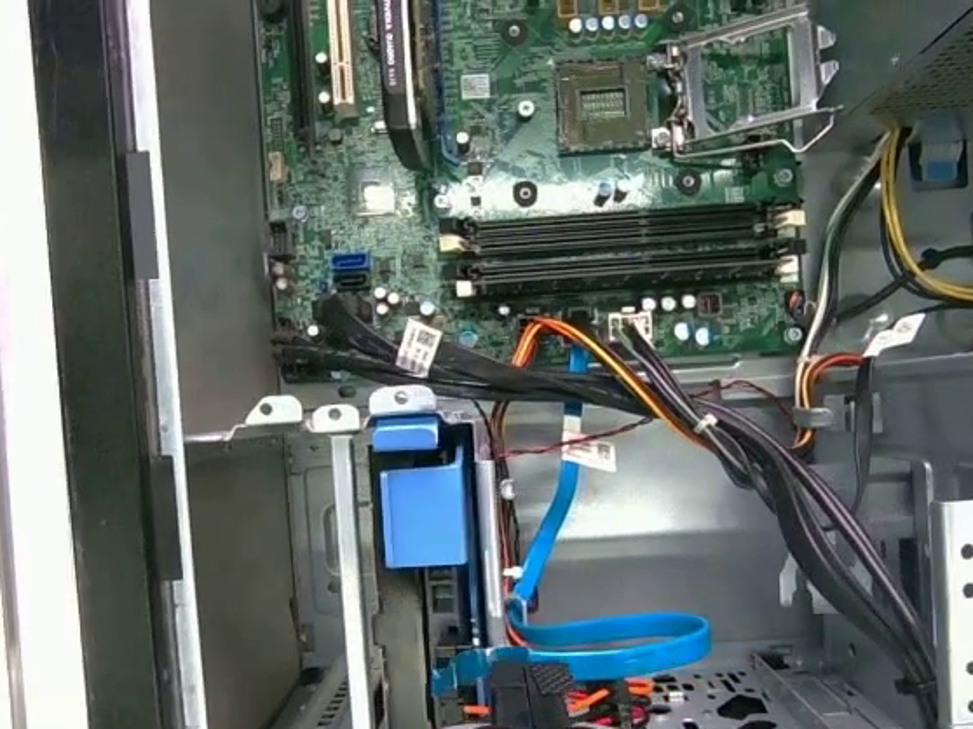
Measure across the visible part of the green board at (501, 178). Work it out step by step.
Actual size ≈ 24.4 cm
Endpoints: (265, 178), (797, 178)
Size in pixels = 797 - 265 = 532 px
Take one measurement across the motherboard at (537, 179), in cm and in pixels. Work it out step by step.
Actual size ≈ 24.4 cm
Endpoints: (265, 179), (797, 179)
Size in pixels = 797 - 265 = 532 px
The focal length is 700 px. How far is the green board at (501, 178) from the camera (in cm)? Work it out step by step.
Depth = focal length × actual size / size in pixels = 700 × 24.4 / 532 = 32.1 cm
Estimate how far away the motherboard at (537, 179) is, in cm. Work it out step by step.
Depth = focal length × actual size / size in pixels = 700 × 24.4 / 532 = 32.1 cm
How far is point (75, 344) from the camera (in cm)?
16.7
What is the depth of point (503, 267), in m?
0.31
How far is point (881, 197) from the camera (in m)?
0.29
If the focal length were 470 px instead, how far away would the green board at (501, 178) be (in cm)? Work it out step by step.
Depth = focal length × actual size / size in pixels = 470 × 24.4 / 532 = 21.6 cm
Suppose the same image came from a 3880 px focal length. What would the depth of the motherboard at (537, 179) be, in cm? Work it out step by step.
Depth = focal length × actual size / size in pixels = 3880 × 24.4 / 532 = 178.0 cm
